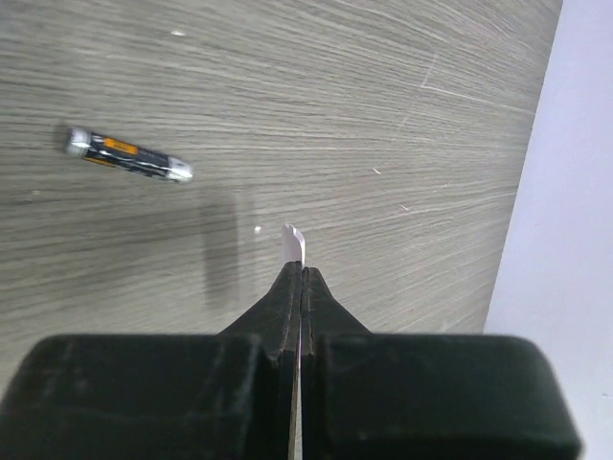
distance from the spot at 507,181 to the dark battery at pixel 129,156?
Answer: roughly 39.6 cm
From this vantage point, how far off is the dark battery at pixel 129,156?
Answer: roughly 12.9 cm
What's the distance from my viewpoint to the spot at 149,148?
Answer: roughly 14.2 cm
How far away from the viewer does the spot at 127,104 sit?
Answer: roughly 13.3 cm
Has the spot at 419,393 got more than 2 cm of space between it and the camera? Yes or no?
Answer: yes
Find the distance between the spot at 419,393 and the spot at 149,148.
Answer: roughly 13.8 cm
What depth does the camera see the spot at 507,181 at?
Answer: roughly 40.8 cm
From this vantage point, how far off is the spot at 371,425?
Answer: roughly 3.0 cm
